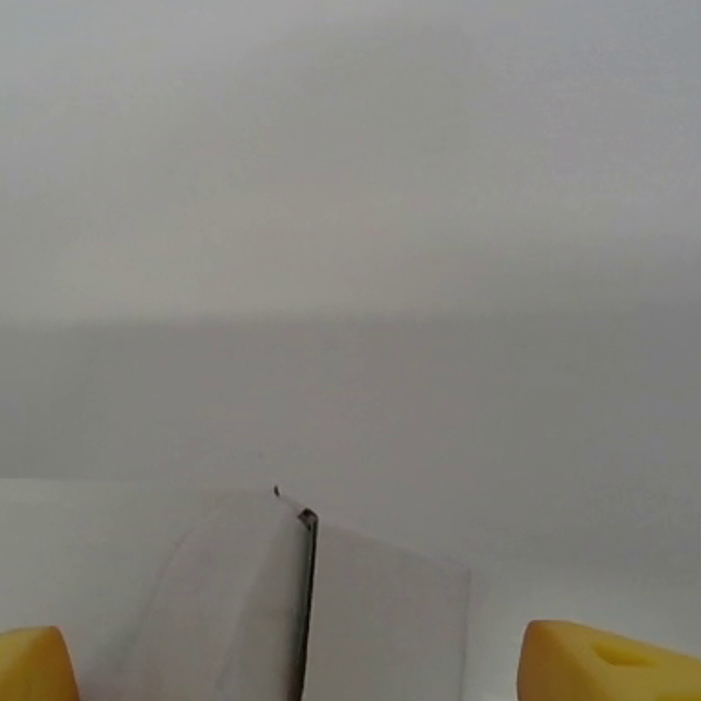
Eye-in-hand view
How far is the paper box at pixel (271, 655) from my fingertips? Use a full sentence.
Right now, the paper box at pixel (271, 655) is 0.004 metres from the gripper tips.
